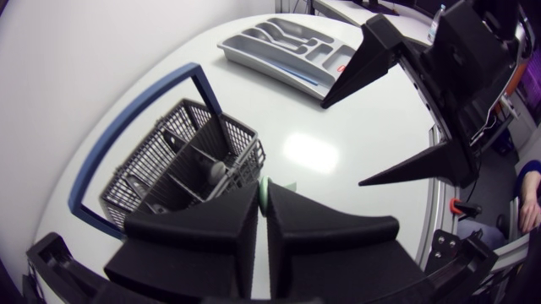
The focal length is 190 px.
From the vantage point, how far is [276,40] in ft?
1.952

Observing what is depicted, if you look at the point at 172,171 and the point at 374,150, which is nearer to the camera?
the point at 172,171

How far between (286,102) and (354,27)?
631 mm

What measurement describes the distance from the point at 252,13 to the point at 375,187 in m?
1.093

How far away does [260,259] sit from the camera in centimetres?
25.3

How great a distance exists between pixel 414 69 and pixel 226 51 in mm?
508

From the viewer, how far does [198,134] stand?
0.821 ft

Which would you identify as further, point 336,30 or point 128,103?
point 336,30

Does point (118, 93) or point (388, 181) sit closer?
point (388, 181)

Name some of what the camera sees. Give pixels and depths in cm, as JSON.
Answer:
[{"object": "light grey drawer organizer", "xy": [263, 62], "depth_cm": 44.3}]

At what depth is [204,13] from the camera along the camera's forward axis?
677mm

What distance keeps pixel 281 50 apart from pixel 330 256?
518 millimetres

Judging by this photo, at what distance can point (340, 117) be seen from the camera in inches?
15.82

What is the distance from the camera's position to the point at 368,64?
125 millimetres

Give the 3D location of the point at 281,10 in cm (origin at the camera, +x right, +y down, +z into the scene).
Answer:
(9.2, -63.1, 79.5)

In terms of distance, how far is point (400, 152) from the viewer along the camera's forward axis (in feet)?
1.118

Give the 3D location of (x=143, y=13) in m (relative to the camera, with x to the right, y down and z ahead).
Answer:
(-0.392, -0.408, 0.440)

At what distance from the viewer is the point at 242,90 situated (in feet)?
1.522
